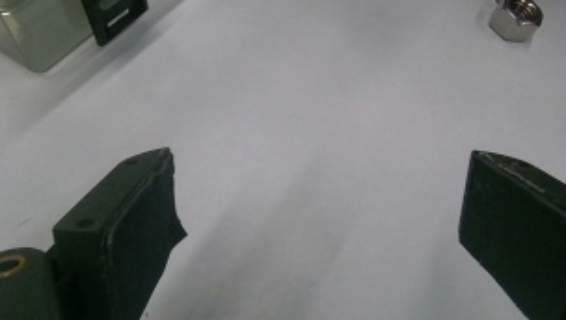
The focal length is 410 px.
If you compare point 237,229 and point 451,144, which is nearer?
point 237,229

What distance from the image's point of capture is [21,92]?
0.15 m

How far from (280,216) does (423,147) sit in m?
0.07

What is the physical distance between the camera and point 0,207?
0.420 ft

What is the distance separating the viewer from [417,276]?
14.1 cm

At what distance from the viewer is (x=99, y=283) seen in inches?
2.53

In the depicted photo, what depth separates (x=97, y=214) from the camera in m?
0.07

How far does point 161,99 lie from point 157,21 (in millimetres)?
43

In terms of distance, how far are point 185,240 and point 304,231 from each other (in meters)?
0.04

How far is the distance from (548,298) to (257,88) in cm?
12.6

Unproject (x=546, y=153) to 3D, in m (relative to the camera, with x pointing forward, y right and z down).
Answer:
(0.179, 0.116, -0.003)

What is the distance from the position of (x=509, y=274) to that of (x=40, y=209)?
0.439ft

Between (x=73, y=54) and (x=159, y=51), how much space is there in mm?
33

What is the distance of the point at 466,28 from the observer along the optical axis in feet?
0.69

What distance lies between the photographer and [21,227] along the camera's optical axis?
126 millimetres

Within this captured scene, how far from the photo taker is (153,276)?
84 millimetres

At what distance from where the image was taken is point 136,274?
2.94 inches

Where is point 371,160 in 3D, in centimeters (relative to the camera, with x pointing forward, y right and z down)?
(16.1, 3.5, 0.0)

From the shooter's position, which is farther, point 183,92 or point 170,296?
point 183,92

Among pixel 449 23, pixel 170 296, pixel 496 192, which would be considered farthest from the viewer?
pixel 449 23

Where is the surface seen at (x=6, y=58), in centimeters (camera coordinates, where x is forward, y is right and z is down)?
(15.5, -10.7, -3.9)

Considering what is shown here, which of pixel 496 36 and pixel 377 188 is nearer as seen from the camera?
pixel 377 188

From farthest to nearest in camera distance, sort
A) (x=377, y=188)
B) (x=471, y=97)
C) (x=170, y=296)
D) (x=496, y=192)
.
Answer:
(x=471, y=97) → (x=377, y=188) → (x=170, y=296) → (x=496, y=192)
